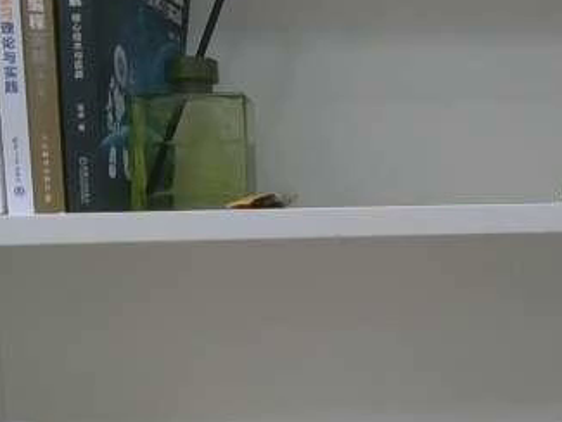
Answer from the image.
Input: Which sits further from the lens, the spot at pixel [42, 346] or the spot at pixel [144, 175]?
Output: spot at pixel [42, 346]
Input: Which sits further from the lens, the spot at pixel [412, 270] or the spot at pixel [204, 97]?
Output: spot at pixel [412, 270]
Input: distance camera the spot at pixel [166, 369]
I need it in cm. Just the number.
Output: 66.6
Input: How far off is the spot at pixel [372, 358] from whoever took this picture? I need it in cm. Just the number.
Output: 65.5
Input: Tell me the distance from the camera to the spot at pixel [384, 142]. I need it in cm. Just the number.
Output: 65.6
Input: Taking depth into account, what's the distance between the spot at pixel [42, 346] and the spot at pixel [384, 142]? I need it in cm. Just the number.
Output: 38.1
